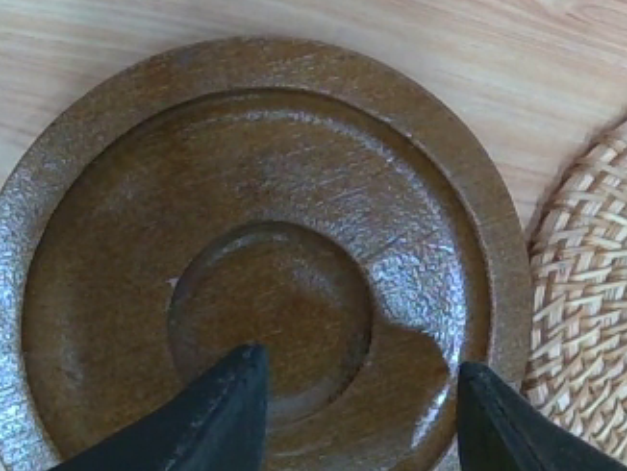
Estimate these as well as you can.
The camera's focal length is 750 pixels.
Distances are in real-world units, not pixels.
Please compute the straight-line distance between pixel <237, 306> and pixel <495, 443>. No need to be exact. It comes to 6 centimetres.
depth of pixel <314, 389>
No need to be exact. 15 centimetres.
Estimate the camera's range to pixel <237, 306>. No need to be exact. Looks like 15 centimetres.
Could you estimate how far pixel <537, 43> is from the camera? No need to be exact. Close to 16 centimetres.
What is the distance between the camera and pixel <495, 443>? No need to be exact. It's about 10 centimetres away.
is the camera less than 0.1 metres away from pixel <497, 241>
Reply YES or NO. NO
